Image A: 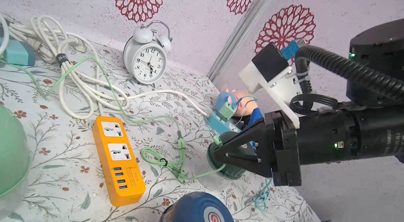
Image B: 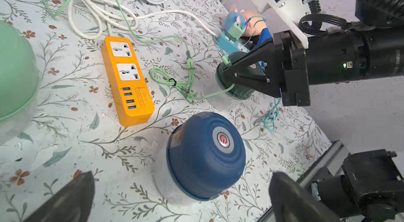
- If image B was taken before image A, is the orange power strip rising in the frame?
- No.
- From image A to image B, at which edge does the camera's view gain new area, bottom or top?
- Bottom.
